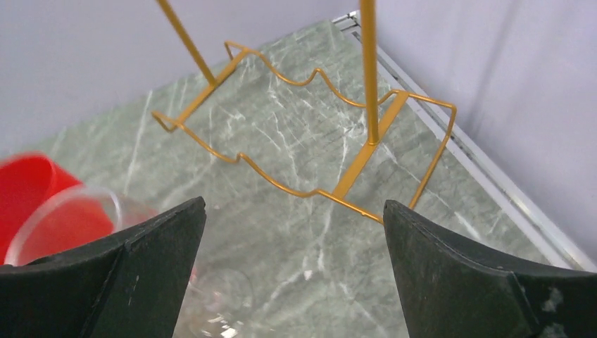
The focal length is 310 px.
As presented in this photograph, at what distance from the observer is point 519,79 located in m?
0.282

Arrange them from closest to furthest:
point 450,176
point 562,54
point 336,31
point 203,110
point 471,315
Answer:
point 471,315, point 562,54, point 450,176, point 203,110, point 336,31

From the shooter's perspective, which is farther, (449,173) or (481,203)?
(449,173)

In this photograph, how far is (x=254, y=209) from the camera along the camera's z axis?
1.127 ft

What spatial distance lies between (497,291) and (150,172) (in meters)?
0.423

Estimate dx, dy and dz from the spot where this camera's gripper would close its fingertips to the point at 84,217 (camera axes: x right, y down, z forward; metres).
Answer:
(-0.118, 0.009, 0.020)

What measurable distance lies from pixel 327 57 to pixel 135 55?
0.292 m

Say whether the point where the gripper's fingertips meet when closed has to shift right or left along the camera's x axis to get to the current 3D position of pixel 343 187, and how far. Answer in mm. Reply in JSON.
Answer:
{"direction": "right", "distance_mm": 43}

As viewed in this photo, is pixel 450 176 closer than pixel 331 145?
Yes

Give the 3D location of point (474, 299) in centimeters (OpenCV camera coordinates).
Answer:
(3.9, 3.0, 7.0)

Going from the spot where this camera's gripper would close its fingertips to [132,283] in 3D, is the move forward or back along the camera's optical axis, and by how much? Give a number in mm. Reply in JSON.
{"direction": "back", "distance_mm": 61}

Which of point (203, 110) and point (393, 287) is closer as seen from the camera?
point (393, 287)

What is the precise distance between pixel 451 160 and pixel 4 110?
2.053 feet

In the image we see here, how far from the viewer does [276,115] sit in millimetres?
418

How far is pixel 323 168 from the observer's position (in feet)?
1.169

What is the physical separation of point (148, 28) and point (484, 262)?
509 millimetres

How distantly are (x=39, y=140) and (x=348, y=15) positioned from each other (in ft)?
1.822

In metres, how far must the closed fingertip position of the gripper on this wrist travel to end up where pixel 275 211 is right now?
0.191

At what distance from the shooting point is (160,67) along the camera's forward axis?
489 mm

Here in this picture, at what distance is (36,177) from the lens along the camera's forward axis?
8.61 inches

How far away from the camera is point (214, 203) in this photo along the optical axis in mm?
358

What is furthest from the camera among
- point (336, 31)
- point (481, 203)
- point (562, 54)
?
point (336, 31)

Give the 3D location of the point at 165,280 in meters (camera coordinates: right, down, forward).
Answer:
(-0.050, 0.041, 0.109)

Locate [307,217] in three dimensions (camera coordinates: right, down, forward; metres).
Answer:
(0.003, 0.053, 0.326)

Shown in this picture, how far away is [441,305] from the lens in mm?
86

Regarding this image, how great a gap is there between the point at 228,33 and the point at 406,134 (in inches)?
12.85

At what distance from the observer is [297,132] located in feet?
1.292
